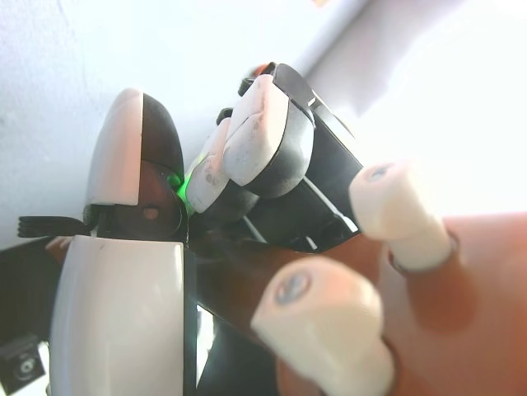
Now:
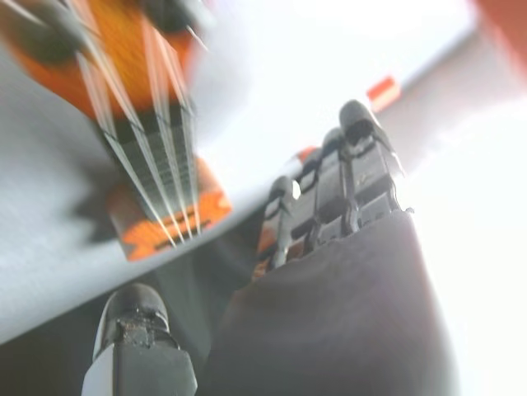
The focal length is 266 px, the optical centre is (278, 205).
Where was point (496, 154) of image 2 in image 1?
[446, 76]
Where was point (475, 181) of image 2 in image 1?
[429, 109]
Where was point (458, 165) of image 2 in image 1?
[412, 93]
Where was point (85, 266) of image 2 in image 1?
[35, 161]
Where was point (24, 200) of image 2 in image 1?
out of view
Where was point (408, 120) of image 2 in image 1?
[366, 49]
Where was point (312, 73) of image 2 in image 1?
out of view
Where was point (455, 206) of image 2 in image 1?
[412, 141]
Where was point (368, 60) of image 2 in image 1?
out of view
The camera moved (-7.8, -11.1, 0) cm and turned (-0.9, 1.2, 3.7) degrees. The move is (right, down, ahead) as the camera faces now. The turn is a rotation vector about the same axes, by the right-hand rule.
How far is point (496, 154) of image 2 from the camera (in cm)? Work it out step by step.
Match in image 1: (446, 76)
Lens distortion: small
Corrected for the turn = (446, 76) rotated by (0.9, -1.2, -3.7) degrees = (431, 62)
Shift in y = 62 − 154 = -92 px
Pixels from centre = 62 − 205 = -143 px
Depth = (focal length × move down − pixels from centre × move ahead) ÷ shift = (266 × (-11.1) − (-143) × 0) ÷ (-92) = (-2952.6 − 0) ÷ (-92) = -2952.6 ÷ (-92) = 32.1 cm
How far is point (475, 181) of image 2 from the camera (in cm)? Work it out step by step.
Match in image 1: (429, 109)
Lens distortion: small
Corrected for the turn = (429, 109) rotated by (0.9, -1.2, -3.7) degrees = (416, 96)
Shift in y = 96 − 181 = -85 px
Pixels from centre = 96 − 205 = -109 px
Depth = (focal length × move down − pixels from centre × move ahead) ÷ shift = (266 × (-11.1) − (-109) × 0) ÷ (-85) = (-2952.6 − 0) ÷ (-85) = -2952.6 ÷ (-85) = 34.7 cm
